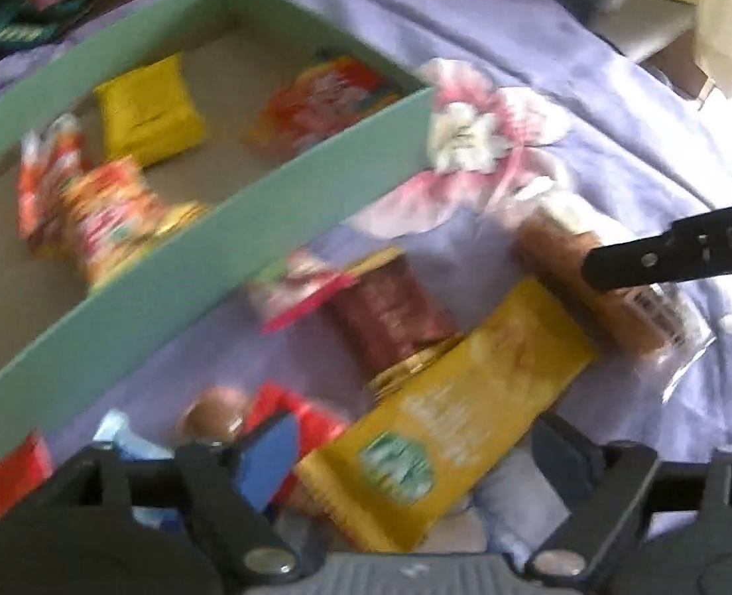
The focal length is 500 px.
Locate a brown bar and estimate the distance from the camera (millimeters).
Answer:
(388,310), 218 millimeters

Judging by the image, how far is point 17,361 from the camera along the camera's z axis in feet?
0.542

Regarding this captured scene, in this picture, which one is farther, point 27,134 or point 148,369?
point 27,134

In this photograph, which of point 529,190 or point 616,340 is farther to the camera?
point 529,190

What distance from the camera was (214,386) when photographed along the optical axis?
215 mm

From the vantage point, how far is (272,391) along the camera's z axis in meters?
0.201

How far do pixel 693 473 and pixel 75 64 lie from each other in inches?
16.43

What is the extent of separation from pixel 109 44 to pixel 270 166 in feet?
0.610

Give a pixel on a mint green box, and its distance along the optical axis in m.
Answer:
[249,219], 0.210 m

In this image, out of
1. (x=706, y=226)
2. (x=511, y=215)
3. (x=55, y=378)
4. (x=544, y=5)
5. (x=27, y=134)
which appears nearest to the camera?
(x=706, y=226)

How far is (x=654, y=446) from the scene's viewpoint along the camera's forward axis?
0.609ft

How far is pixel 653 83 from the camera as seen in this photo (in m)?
0.330

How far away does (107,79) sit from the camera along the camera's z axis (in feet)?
1.054

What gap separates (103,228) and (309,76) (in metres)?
0.148

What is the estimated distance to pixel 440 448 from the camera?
17.8cm

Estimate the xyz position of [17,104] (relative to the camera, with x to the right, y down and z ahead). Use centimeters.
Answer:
(-26.6, -14.2, 28.1)

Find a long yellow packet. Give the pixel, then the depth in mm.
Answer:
(447,416), 184 mm

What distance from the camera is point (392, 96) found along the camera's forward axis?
0.816 ft

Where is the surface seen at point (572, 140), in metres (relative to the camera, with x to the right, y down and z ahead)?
(0.128, -0.099, 0.279)

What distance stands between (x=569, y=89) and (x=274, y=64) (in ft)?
0.703
